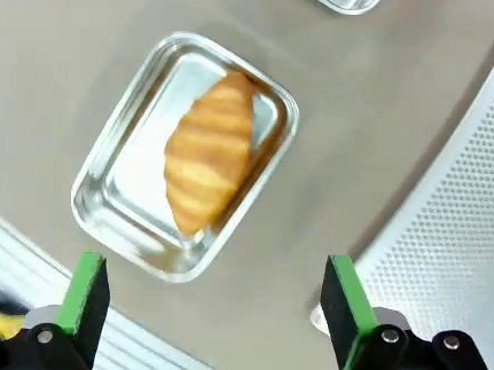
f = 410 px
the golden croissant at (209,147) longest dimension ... 13 cm
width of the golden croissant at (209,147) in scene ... 7 cm
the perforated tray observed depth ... 37 cm
